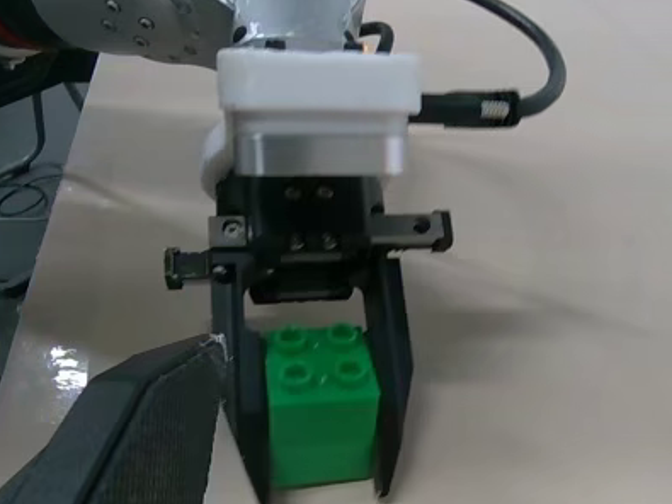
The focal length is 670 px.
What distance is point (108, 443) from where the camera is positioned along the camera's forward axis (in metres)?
0.067

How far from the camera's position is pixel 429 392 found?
9.42 inches

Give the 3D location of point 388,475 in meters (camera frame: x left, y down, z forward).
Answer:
(-0.016, 0.069, 0.205)

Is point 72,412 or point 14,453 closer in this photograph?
point 72,412

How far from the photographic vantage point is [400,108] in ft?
0.580

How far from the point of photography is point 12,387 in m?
0.247

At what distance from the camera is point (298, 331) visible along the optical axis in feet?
0.686

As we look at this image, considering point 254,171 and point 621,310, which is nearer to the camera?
point 254,171

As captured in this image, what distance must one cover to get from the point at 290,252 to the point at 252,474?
0.222 ft

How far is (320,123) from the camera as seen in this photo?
0.177 m

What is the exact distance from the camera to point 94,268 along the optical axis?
0.987 feet

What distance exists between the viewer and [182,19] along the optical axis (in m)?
0.241

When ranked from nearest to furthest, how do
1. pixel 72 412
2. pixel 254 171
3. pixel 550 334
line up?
pixel 72 412
pixel 254 171
pixel 550 334

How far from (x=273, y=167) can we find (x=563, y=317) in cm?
14.7

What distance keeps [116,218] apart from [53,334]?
7.8 cm

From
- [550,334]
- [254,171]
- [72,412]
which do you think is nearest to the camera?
[72,412]

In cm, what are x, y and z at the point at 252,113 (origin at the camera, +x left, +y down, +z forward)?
(2.0, -3.4, 17.2)

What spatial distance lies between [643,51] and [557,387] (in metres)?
0.352

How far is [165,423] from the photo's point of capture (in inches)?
3.07

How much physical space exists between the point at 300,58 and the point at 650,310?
18.5cm

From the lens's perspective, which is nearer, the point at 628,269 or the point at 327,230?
the point at 327,230

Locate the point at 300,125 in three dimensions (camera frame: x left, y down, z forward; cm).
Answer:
(0.9, -3.2, 17.7)

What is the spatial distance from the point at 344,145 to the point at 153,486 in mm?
122
